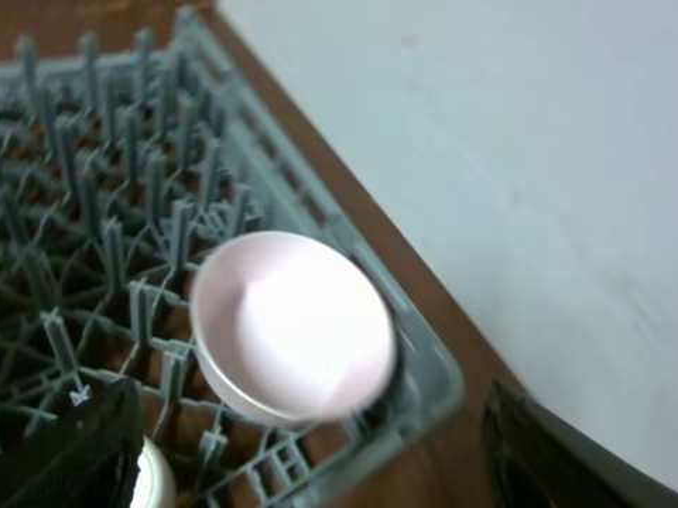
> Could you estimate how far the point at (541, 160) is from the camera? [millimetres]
373 mm.
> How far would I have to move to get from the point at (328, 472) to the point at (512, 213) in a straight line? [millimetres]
260 mm.
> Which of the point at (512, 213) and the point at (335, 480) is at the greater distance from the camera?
The point at (512, 213).
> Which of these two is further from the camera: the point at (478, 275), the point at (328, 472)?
The point at (478, 275).
